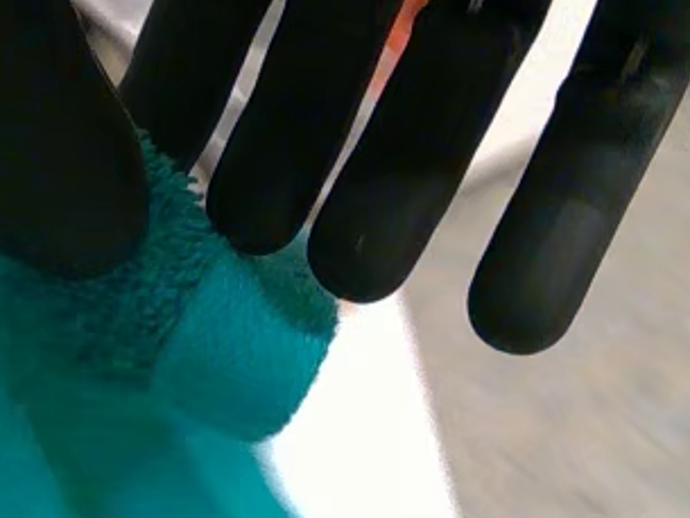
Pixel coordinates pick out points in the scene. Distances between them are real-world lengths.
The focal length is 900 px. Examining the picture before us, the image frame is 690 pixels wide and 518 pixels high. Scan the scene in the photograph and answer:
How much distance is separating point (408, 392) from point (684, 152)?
0.329 m

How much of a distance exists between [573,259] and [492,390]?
63.8 cm

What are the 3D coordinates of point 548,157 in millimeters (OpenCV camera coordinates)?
(29, -15, 134)

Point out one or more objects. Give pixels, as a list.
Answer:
- teal towel (216, 322)

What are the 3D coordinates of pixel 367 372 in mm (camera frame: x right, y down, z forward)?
(15, 78, 612)

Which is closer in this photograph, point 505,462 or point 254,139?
point 254,139

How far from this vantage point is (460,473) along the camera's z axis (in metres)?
0.716

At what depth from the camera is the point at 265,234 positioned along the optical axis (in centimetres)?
13.6

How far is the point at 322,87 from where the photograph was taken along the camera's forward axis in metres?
0.139

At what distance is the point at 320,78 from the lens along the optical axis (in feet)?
0.457

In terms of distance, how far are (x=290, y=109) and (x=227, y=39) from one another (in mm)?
15

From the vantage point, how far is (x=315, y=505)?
408mm

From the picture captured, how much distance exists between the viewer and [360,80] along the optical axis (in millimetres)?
143

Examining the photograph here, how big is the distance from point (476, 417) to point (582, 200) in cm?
63.2

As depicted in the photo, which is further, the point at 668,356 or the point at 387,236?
the point at 668,356

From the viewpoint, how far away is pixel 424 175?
13.5 centimetres

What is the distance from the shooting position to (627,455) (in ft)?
2.185

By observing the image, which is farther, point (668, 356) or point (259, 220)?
point (668, 356)
